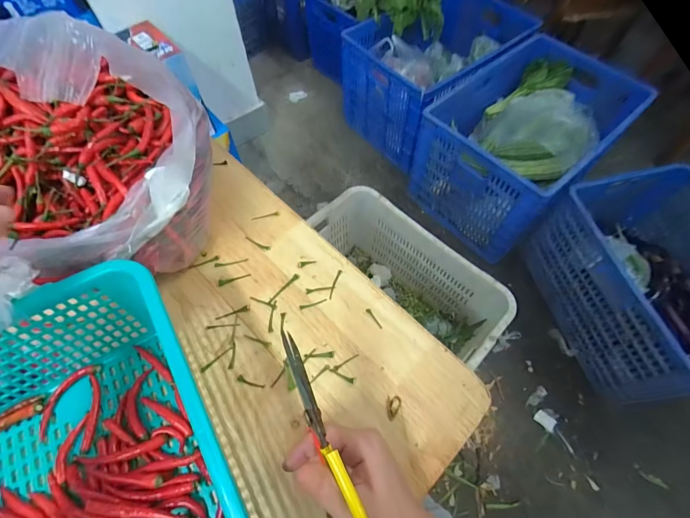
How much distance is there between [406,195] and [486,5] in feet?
3.068

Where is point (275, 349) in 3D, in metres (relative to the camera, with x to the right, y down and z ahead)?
(-0.083, 0.107, 0.413)

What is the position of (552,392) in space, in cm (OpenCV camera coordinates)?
(67.8, 43.8, 114.8)

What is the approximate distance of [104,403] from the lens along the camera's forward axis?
1.256 feet

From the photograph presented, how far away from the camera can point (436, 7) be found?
4.538ft

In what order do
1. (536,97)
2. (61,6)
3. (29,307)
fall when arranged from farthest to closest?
(536,97) → (61,6) → (29,307)

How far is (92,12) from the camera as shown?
38.42 inches

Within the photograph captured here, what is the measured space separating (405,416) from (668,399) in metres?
0.870

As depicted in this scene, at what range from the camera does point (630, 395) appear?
3.125 ft

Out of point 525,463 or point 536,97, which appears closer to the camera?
point 525,463

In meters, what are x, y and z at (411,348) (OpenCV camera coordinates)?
(0.078, 0.105, 0.411)

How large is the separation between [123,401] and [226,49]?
1342mm

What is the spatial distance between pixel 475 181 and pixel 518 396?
69.0 cm

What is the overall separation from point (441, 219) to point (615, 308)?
0.637 meters

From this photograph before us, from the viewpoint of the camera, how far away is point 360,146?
5.147 ft

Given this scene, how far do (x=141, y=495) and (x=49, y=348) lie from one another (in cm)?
17.5

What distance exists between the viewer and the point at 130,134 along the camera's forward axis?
410 mm

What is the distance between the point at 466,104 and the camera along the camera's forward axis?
128.6 cm

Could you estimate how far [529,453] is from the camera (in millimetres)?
1014

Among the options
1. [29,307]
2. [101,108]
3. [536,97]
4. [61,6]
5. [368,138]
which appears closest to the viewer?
[29,307]

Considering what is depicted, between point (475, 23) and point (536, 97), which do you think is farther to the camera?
point (475, 23)

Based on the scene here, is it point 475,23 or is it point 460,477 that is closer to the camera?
point 460,477

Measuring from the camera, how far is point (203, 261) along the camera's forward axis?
470mm
